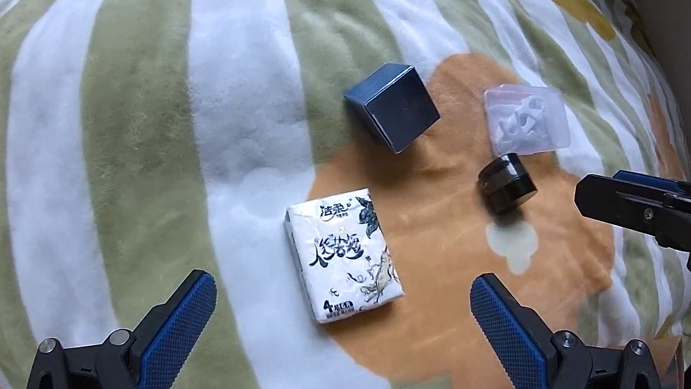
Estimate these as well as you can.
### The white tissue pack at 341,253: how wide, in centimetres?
4.6 centimetres

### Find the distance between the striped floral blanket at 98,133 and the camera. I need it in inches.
5.1 inches

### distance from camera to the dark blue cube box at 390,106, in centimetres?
16.2 centimetres

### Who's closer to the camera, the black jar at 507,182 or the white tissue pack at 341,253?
The white tissue pack

